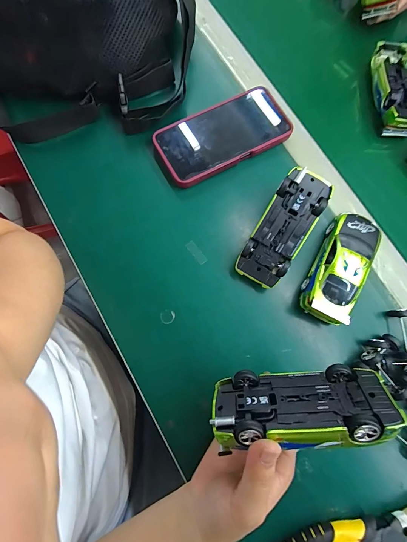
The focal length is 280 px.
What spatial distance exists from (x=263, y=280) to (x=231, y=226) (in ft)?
0.253

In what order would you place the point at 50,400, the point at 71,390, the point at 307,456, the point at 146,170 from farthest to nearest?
the point at 146,170, the point at 71,390, the point at 307,456, the point at 50,400

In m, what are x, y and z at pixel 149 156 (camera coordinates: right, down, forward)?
(-0.069, -0.145, 0.351)

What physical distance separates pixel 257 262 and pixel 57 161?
278 millimetres

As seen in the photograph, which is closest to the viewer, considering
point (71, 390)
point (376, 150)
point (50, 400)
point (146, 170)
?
point (50, 400)

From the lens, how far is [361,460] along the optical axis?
0.283 metres

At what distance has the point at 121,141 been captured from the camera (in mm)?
358

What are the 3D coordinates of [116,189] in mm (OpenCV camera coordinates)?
(-108, -102, 346)

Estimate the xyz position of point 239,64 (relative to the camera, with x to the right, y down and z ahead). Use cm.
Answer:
(5.0, -29.0, 38.8)

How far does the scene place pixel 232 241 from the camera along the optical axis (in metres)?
0.328

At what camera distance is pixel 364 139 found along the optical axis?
0.410 metres

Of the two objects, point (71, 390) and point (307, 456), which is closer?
point (307, 456)

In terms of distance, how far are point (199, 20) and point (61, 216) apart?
34.5 centimetres

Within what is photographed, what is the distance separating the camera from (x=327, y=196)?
0.972 feet

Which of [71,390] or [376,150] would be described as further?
[376,150]

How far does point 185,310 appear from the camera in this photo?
0.314 meters

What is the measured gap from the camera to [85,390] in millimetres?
329

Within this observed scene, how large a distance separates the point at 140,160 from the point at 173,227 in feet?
0.330

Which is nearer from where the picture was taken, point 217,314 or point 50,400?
point 50,400

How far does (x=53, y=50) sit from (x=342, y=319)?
0.455 meters

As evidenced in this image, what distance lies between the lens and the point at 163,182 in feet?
1.135

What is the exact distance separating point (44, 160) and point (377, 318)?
449 mm

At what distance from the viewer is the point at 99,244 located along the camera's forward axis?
0.327m
